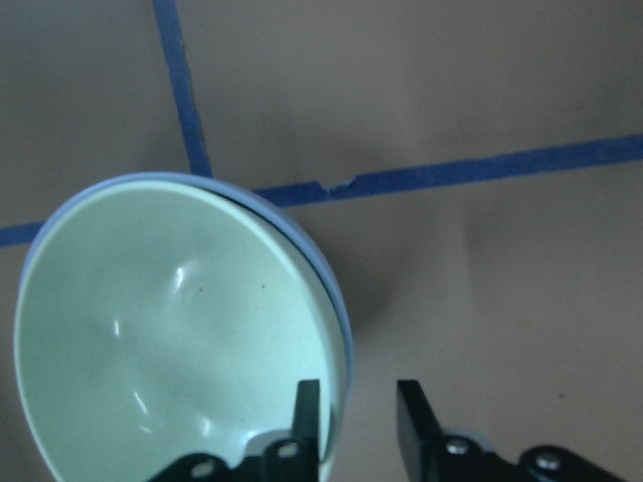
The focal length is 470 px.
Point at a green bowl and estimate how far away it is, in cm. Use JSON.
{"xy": [170, 332], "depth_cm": 21.2}
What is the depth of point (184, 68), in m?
0.202
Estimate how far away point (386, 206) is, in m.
0.203
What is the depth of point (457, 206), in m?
0.198
